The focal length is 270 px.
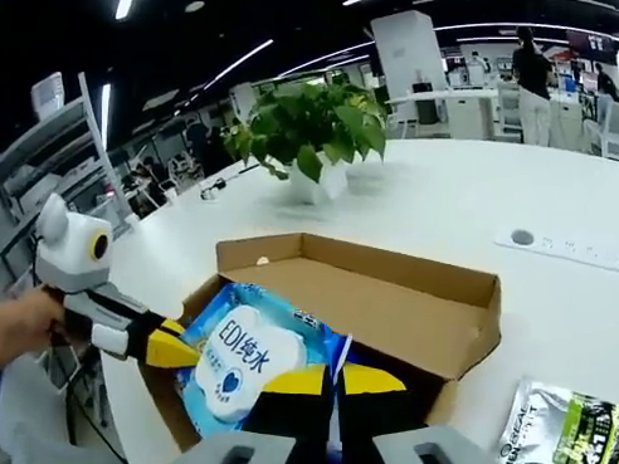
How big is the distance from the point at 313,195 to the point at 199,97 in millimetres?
6459

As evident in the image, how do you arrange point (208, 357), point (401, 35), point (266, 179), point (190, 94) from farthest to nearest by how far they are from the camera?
point (190, 94), point (401, 35), point (266, 179), point (208, 357)

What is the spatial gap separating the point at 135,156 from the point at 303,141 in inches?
252.15

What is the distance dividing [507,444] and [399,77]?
5.815 m

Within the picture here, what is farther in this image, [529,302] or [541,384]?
[529,302]

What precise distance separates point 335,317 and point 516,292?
0.229m

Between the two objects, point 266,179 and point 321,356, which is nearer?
point 321,356

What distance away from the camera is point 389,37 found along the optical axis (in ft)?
13.729

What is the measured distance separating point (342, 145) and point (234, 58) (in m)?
5.916

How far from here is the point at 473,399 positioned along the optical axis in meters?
0.168

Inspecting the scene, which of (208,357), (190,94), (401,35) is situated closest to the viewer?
(208,357)

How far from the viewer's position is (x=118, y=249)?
1.026 meters

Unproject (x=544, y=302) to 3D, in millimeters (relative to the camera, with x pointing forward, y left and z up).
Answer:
(212, -273, -79)

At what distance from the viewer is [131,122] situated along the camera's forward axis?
4879 mm

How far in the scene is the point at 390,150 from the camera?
0.874 metres

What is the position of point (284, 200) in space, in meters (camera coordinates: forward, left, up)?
(0.745, 0.070, 0.089)

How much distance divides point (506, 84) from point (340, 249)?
2.839 metres

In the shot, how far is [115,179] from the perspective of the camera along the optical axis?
1.593 meters

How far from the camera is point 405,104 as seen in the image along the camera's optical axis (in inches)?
164.88

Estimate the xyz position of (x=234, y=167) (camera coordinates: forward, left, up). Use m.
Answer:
(1.575, 0.468, 0.400)

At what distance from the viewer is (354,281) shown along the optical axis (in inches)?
12.62

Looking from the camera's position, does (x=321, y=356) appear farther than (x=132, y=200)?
No

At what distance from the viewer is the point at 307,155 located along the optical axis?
490 millimetres
